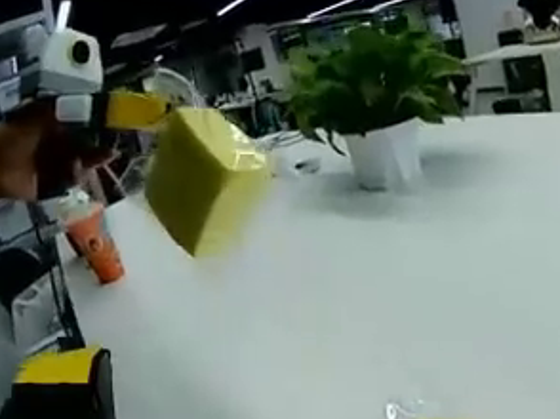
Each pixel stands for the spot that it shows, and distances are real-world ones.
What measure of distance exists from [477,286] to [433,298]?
0.05 m

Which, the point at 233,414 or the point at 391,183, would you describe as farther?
the point at 391,183

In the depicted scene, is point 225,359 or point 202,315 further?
point 202,315

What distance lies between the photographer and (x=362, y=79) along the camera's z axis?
2.234 feet

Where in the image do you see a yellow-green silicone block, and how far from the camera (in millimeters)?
(208, 183), 253 millimeters

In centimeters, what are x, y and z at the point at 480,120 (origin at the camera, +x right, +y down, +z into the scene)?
(57.9, -25.6, 104.0)

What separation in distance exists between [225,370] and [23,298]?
40.17 inches

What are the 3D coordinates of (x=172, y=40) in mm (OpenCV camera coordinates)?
(-1736, -2525, 5642)

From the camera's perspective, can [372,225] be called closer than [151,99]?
No

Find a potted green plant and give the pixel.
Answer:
(378, 101)

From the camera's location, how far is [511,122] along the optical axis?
0.92m

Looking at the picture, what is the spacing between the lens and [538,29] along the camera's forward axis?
311.1 centimetres

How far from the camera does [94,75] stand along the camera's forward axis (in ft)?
1.15

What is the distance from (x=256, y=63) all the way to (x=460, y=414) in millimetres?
5866

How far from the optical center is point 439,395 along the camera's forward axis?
29.9 cm

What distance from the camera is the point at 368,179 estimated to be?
795mm

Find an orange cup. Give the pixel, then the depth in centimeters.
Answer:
[101, 246], 76.4 centimeters

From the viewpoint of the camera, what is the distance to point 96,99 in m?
0.28

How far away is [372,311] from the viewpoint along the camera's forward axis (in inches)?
17.60

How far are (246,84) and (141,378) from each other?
5774 mm
